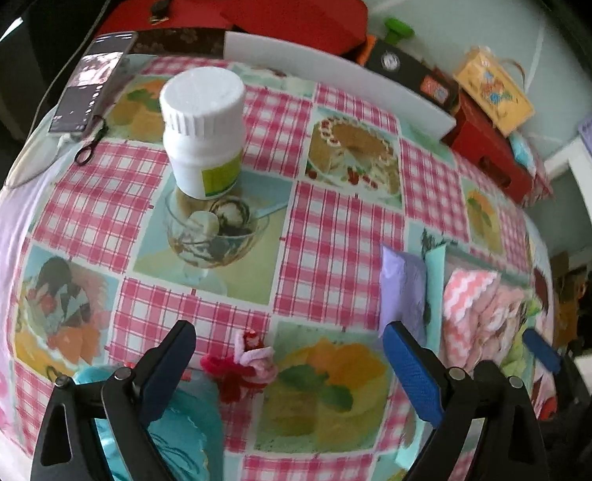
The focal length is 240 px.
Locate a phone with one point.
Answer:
(91,80)

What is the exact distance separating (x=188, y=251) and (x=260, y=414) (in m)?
0.141

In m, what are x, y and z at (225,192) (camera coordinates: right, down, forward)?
(-0.058, -0.040, 0.191)

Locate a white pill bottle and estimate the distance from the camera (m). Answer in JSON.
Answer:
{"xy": [204, 131], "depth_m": 0.117}

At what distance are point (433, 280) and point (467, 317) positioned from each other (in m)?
0.051

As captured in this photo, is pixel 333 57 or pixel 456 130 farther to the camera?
pixel 456 130

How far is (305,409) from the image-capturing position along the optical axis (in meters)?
0.157

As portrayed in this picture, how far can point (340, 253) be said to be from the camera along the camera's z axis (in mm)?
210

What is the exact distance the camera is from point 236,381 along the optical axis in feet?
0.455

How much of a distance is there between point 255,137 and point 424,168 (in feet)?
0.729

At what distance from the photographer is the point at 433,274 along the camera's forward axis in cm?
21.0

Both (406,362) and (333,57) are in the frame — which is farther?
(333,57)

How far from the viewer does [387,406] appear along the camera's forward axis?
0.172m

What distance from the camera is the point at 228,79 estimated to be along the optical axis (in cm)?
11.6

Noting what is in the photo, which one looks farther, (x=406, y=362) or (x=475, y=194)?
(x=475, y=194)

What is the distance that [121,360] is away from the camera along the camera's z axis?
13.3 centimetres

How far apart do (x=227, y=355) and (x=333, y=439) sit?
0.118m

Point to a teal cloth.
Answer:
(178, 435)

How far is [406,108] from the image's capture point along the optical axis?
1.078ft

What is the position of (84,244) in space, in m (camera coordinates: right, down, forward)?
(-0.181, -0.001, 0.149)
